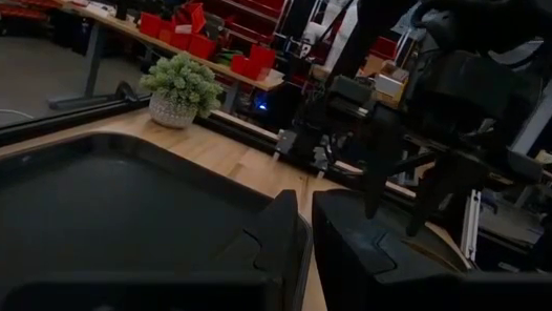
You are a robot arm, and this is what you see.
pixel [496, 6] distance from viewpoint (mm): 234
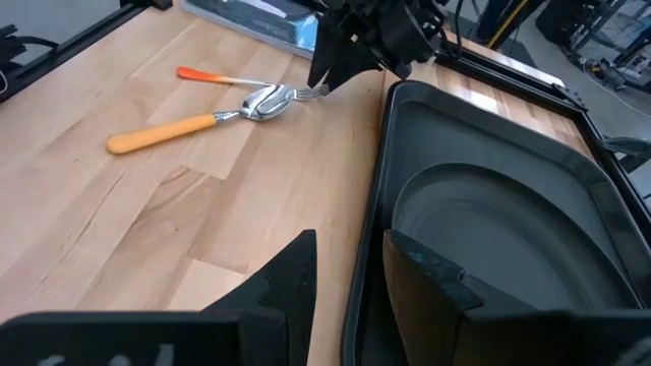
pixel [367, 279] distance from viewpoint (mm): 259
